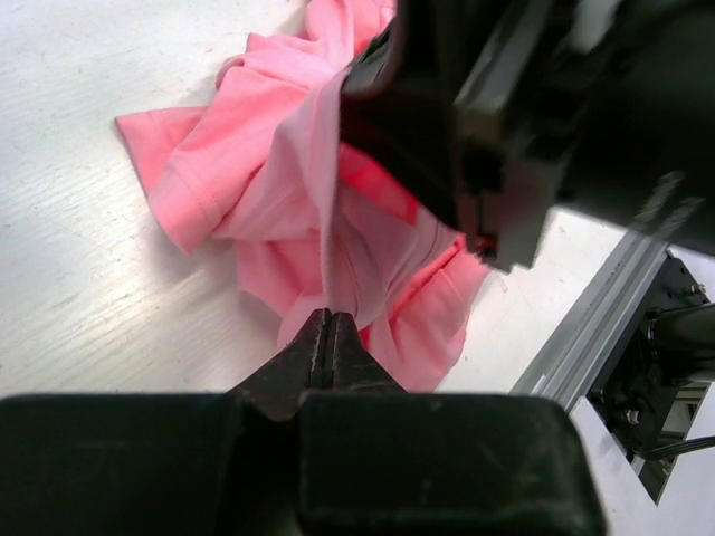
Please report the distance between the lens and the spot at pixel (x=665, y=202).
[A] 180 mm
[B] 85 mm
B
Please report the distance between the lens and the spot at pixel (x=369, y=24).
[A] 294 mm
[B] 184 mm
A
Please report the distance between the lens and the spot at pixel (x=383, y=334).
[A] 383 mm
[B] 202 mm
B
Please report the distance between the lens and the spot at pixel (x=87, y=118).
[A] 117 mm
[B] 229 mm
B
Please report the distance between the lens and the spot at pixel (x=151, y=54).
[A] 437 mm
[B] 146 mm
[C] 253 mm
C
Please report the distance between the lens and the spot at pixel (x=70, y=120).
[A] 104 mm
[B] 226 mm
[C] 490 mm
B
